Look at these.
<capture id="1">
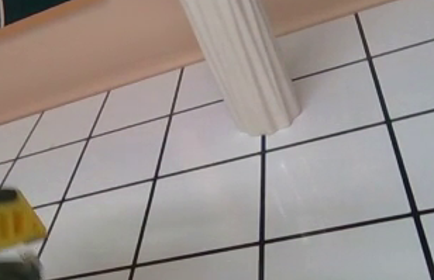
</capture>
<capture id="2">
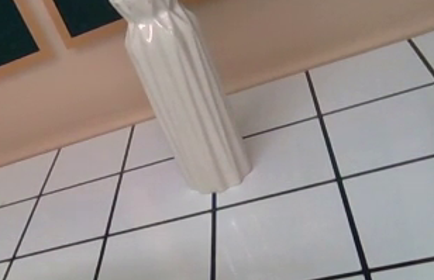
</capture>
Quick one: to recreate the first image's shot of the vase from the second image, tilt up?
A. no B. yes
A.
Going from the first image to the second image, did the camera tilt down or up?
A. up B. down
A.
